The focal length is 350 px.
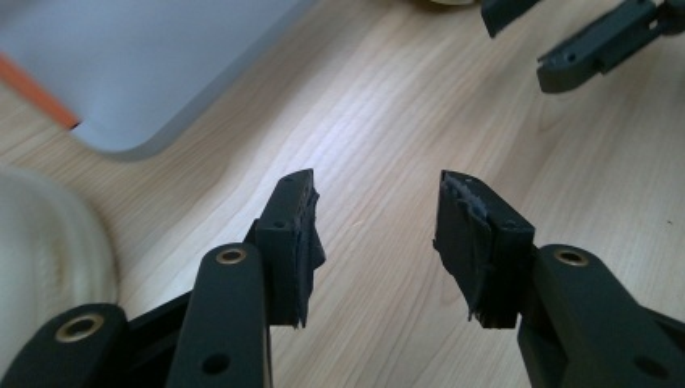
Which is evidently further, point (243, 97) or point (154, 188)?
point (243, 97)

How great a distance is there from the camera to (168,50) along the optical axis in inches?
7.59

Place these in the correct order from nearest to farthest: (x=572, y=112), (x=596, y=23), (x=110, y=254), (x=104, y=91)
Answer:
(x=596, y=23), (x=110, y=254), (x=104, y=91), (x=572, y=112)

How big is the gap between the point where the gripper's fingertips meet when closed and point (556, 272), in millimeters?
57

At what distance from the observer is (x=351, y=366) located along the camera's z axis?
155 millimetres

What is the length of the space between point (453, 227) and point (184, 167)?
140mm

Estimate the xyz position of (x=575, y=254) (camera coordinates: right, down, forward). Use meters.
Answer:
(0.047, 0.012, 0.070)

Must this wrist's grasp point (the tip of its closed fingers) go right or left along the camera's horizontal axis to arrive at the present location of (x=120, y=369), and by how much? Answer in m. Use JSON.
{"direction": "left", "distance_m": 0.045}

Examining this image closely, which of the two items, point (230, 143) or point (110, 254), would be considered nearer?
point (110, 254)

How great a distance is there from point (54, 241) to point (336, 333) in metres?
0.116

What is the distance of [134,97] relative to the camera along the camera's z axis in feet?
0.588

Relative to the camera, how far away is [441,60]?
0.750ft

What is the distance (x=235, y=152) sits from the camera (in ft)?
0.605

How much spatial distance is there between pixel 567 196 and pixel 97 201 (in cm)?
25.2

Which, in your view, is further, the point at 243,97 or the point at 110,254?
the point at 243,97

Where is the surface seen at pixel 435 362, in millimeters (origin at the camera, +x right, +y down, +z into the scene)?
(43, 78, 161)

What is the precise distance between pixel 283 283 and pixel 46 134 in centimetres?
17.3

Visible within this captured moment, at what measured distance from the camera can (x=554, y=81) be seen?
14.2cm

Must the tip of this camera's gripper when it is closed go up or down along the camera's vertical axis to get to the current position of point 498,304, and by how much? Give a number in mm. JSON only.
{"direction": "down", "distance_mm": 23}

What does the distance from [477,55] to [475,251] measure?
19.7cm

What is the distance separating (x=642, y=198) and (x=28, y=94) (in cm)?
32.7

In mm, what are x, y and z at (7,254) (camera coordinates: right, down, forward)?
(-101, 18, 105)

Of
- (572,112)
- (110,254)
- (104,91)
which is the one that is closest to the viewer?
(110,254)

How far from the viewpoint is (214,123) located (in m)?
0.189

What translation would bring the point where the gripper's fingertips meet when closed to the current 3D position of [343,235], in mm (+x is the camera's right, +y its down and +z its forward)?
(-10, 19, 65)

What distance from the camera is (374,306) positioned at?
16.6cm

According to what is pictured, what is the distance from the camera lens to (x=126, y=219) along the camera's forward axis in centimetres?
16.5
